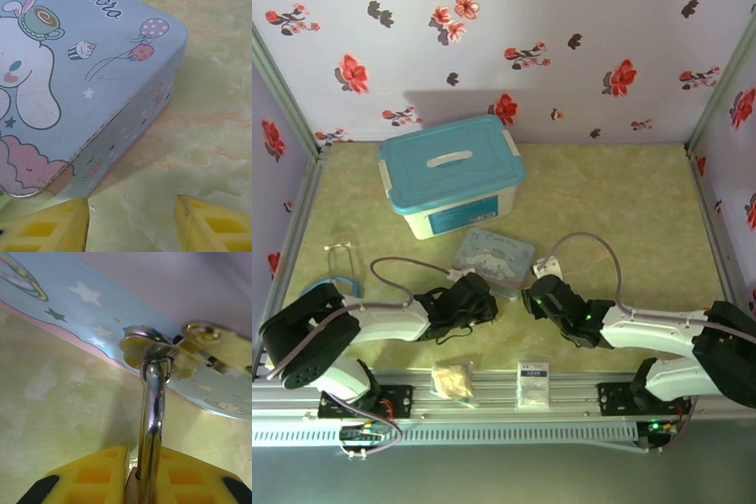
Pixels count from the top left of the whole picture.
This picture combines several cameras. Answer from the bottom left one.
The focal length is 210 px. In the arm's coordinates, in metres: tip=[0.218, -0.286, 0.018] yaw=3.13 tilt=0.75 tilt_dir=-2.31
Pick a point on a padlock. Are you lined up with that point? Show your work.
Padlock: at (150, 410)
Spot straight below the gripper: (133, 439)
Gap right in the image: about -0.018 m (measured parallel to the ground, though from here the point appears right of the landing spot)
Gap up in the image: about 0.020 m
Image right, in the arm's axes = (cos(yaw), sin(yaw)) = (cos(3.13), sin(3.13)) = (-1.000, 0.012)
Image up, in the arm's axes = (-sin(yaw), cos(yaw)) = (-0.012, -1.000)
Move = gap right * image right + gap up * image up = -0.018 * (-1.000, 0.012) + 0.020 * (-0.012, -1.000) = (0.018, -0.020) m
New position = tip + move = (0.218, -0.286) + (0.018, -0.020) = (0.236, -0.306) m
Distance to move = sqrt(0.018^2 + (-0.020)^2) = 0.027 m
Lined up (within 0.02 m)? 0.027 >= 0.02, so no
